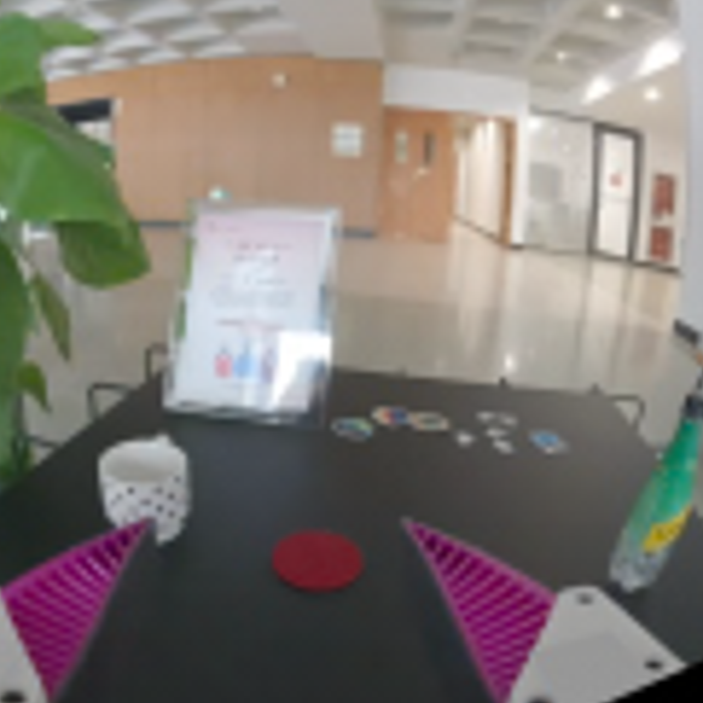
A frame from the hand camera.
(1) please estimate depth for the dark table seen at (270, 676)
A rough figure will do. Spell it out.
Solution: Thirty-three centimetres.
(2) How far is the dark table seen at (270, 676) to the white cup seen at (148, 485)? A rough figure will do. Spell it out.
Solution: Twenty-one centimetres.
(3) Is the white sign seen at (258, 299) farther from the camera than the green bottle seen at (676, 496), or is it the other way around?
Solution: The white sign.
(4) In the actual world, the white sign seen at (258, 299) is how far from the spot at pixel (328, 153)? A rough figure will do. Spell it out.
Solution: Seven hundred fourteen centimetres.
(5) What distance is the small red disc seen at (322, 566) from the camera at? A rough figure will do. Spell it out.
Solution: Forty-six centimetres.
